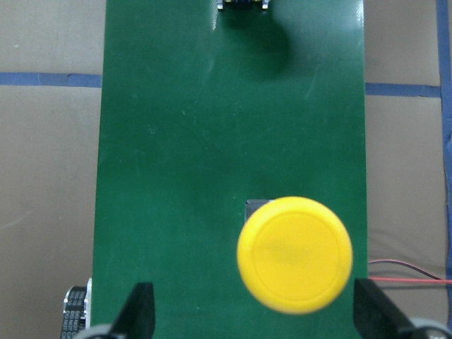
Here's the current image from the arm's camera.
<question>What distance separates the yellow button from the camera?</question>
<answer>Roughly 135 mm.</answer>
<question>Determine whether the yellow button is narrower than 79 mm.</question>
<answer>Yes.</answer>
